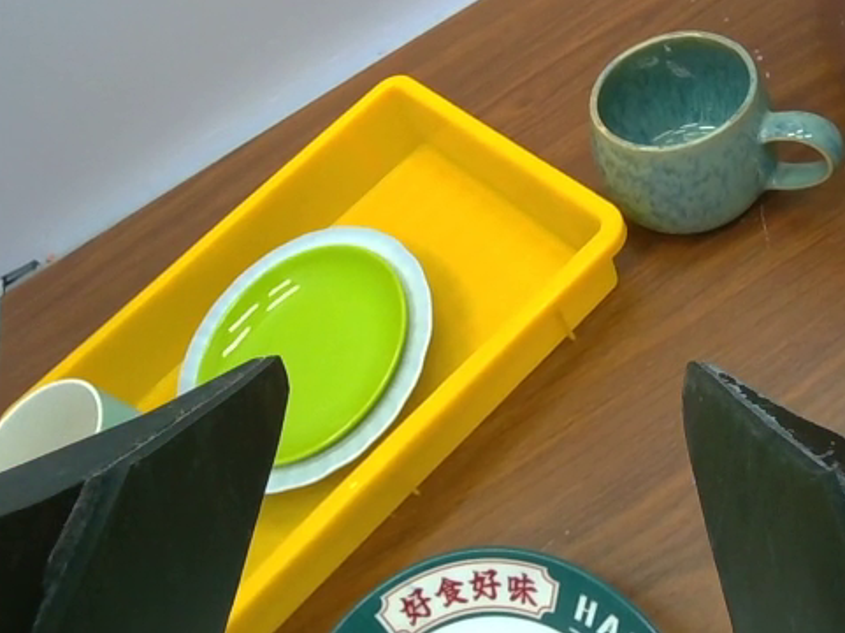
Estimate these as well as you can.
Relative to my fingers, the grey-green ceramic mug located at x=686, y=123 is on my right.
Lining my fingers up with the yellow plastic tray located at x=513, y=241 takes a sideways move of 0.6 centimetres right.
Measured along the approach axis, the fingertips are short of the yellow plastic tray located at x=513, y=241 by 24.0 centimetres.
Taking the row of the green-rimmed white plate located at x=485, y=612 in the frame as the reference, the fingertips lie above it.
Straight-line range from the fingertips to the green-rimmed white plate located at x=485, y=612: 21.4 centimetres.
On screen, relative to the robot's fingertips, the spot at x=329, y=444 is lower.
